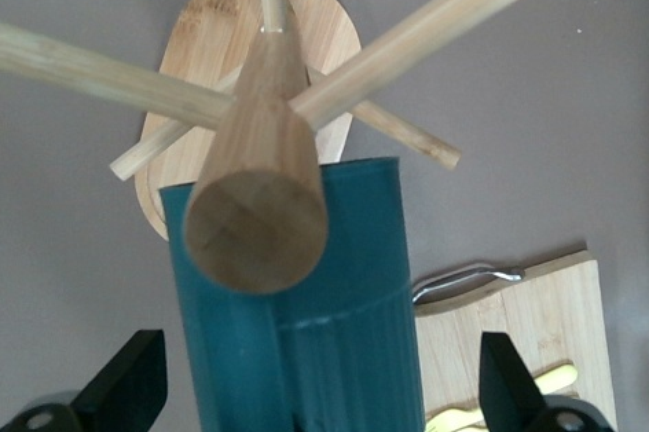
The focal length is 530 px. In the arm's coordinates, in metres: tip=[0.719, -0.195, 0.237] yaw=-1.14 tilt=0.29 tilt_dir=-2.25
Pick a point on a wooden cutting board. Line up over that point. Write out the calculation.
Wooden cutting board: at (549, 312)
Going straight down, the gripper lands at: (322, 362)
Offset right in the image ≈ 0.204 m
Offset up in the image ≈ -0.165 m, after correcting for the viewing angle (in raw pixels, the point is above the landing spot)
Image right, in the arm's axes = (cos(yaw), sin(yaw)) = (cos(-1.14), sin(-1.14)) = (0.418, -0.909)
Image up, in the arm's axes = (-sin(yaw), cos(yaw)) = (0.909, 0.418)
Move = offset right · image right + offset up · image up = 0.204 · (0.418, -0.909) + (-0.165) · (0.909, 0.418) = (-0.065, -0.254) m
Target = tip + move = (0.719, -0.195) + (-0.065, -0.254) = (0.654, -0.449) m
Length of the move = √((-0.065)² + (-0.254)²) = 0.262 m
Lined up before moving (within 0.02 m)? 0.262 ≥ 0.02, so no
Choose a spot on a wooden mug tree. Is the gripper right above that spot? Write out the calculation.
Wooden mug tree: at (256, 230)
Going straight down, the gripper lands at: (322, 362)
Offset right in the image ≈ -0.011 m
Offset up in the image ≈ 0.076 m
Image right, in the arm's axes = (cos(yaw), sin(yaw)) = (cos(-1.14), sin(-1.14)) = (0.418, -0.909)
Image up, in the arm's axes = (-sin(yaw), cos(yaw)) = (0.909, 0.418)
Move = offset right · image right + offset up · image up = -0.011 · (0.418, -0.909) + 0.076 · (0.909, 0.418) = (0.064, 0.042) m
Target = tip + move = (0.719, -0.195) + (0.064, 0.042) = (0.783, -0.153) m
Length of the move = √(0.064² + 0.042²) = 0.077 m
Lined up (within 0.02 m)? 0.077 ≥ 0.02, so no
